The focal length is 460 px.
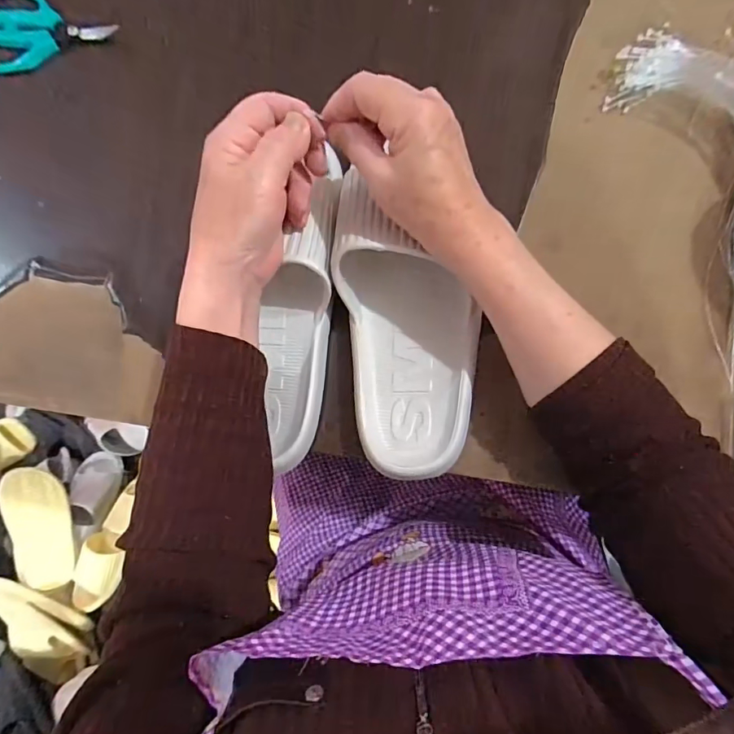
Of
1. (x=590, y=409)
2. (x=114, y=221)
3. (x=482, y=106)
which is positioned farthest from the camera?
(x=114, y=221)

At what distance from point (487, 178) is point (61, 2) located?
1.431 feet

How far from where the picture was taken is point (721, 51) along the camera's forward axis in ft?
1.262

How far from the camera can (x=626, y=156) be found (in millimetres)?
387

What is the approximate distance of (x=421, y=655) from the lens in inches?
7.86

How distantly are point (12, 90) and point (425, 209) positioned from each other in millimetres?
463

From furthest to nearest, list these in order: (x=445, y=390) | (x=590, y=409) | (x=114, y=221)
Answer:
1. (x=114, y=221)
2. (x=445, y=390)
3. (x=590, y=409)

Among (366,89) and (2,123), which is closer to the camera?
(366,89)

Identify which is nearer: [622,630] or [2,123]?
[622,630]

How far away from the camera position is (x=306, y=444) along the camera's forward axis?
0.379 m

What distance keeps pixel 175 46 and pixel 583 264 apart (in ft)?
1.401

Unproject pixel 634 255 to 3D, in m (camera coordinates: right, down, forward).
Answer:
(0.223, -0.090, 0.372)

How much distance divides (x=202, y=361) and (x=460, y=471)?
206mm

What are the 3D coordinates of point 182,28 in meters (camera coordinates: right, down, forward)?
(-0.164, -0.307, 0.499)

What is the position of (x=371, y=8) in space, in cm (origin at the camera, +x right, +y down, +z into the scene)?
(1.1, -32.1, 47.1)

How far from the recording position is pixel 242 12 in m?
0.494

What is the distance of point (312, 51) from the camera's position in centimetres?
47.5

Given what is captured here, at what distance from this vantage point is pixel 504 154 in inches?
16.45

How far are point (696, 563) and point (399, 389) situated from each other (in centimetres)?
23.1

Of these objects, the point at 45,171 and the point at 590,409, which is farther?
the point at 45,171

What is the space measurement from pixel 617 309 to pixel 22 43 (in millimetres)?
591

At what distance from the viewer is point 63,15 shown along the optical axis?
1.698 ft

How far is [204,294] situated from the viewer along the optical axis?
31.0 centimetres
